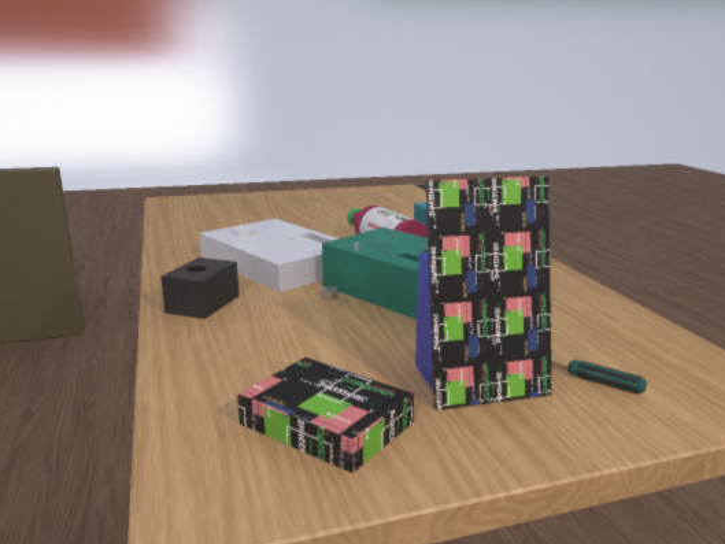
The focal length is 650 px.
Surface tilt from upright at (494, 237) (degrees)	13°
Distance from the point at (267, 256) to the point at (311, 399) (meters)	0.351 metres
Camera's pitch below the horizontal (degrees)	19°
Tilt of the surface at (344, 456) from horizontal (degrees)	90°
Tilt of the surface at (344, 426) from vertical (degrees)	90°
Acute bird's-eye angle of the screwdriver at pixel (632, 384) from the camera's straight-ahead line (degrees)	54°
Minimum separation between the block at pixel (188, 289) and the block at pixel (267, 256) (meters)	0.045 metres
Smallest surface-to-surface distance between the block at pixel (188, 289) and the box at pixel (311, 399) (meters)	0.194 metres
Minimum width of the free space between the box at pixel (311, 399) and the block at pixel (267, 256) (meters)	0.241 metres
